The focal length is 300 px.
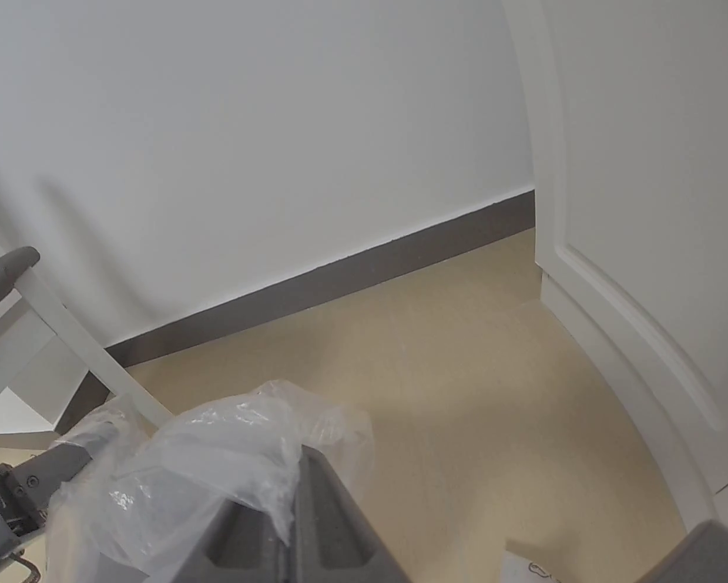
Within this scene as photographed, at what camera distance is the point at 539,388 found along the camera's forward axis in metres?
0.412

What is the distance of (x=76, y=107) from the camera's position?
0.345 metres

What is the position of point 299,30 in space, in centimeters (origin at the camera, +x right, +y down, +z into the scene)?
(-7.9, -42.6, 39.5)

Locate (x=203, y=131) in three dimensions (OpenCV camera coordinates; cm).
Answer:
(-27.3, -28.9, 44.9)

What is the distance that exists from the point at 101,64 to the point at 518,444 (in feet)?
2.900

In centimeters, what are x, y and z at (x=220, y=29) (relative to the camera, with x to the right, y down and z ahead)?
(-20.7, -43.4, 36.1)

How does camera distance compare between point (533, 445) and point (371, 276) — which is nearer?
point (533, 445)

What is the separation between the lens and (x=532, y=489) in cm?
31.4

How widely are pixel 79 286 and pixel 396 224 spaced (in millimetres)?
786

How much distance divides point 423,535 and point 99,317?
2.827 ft

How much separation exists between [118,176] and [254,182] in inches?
11.09

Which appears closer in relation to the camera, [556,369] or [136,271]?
[556,369]

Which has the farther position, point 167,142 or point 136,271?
point 136,271

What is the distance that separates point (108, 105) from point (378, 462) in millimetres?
749

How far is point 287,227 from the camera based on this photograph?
58.8 cm

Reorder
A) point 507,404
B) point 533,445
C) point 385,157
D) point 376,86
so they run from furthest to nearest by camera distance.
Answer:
point 385,157
point 376,86
point 507,404
point 533,445

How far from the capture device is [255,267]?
62.5 centimetres

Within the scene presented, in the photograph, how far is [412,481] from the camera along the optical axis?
1.183ft

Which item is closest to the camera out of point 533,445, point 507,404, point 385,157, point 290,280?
point 533,445

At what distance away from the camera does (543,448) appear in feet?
1.140

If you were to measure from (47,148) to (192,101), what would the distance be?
346 millimetres

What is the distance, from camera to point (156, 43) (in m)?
0.340

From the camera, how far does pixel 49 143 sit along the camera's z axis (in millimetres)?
356
